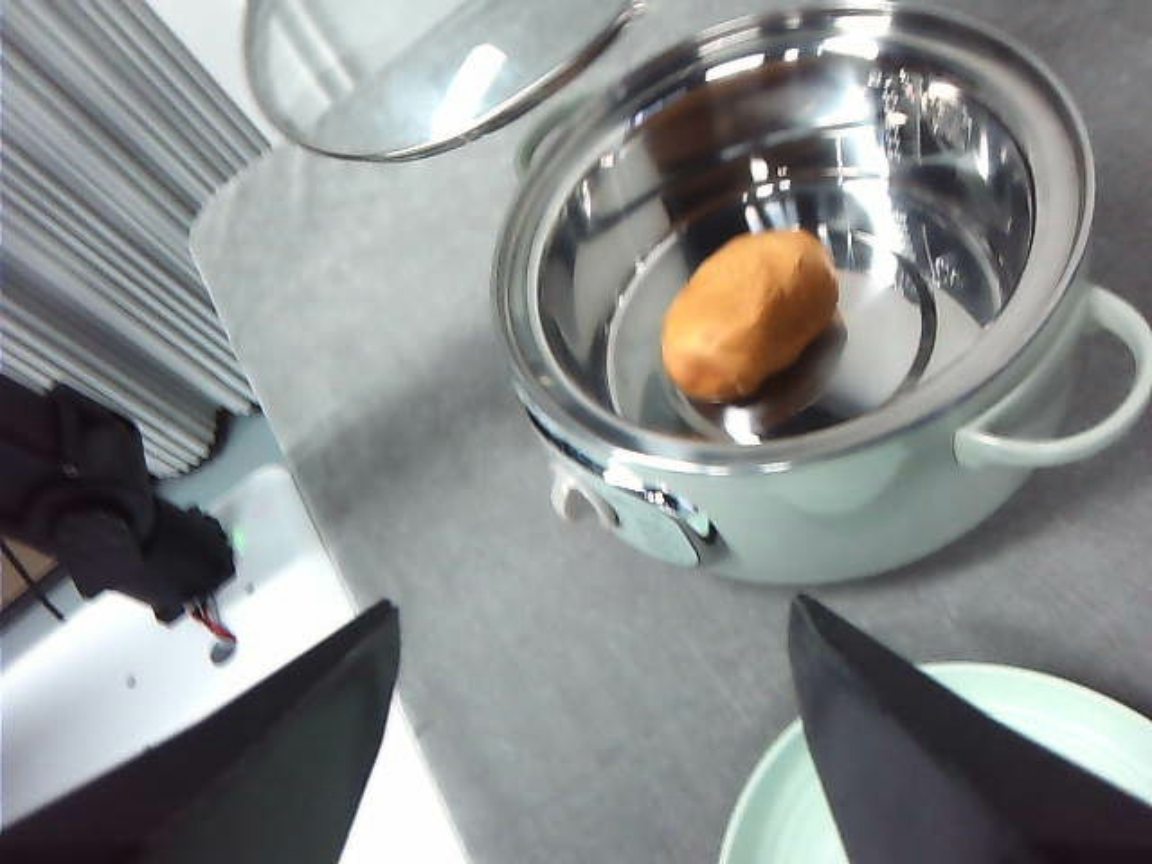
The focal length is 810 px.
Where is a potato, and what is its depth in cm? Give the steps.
Location: (762, 296)
Edge pixels: (676, 384), (818, 242)
Apparent span = √((818 − 676)² + (384 − 242)²) = 201 px
Physical span ≈ 9.0 cm
Distance = focal length × physical span / apparent span = 810 × 9.0 / 201 = 36.3 cm
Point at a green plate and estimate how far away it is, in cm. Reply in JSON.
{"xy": [782, 823], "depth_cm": 33.4}
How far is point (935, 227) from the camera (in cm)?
38.6
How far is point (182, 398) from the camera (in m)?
1.600
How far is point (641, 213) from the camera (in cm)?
43.1
